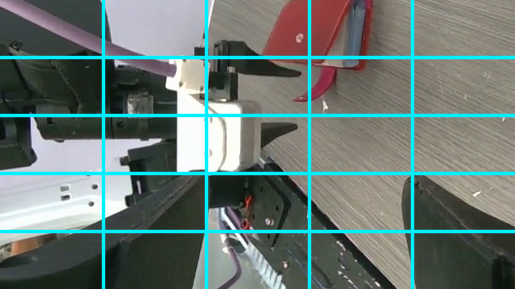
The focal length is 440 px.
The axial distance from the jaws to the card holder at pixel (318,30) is twenty-four centimetres.
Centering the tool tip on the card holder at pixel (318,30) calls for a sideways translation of one centimetre right.
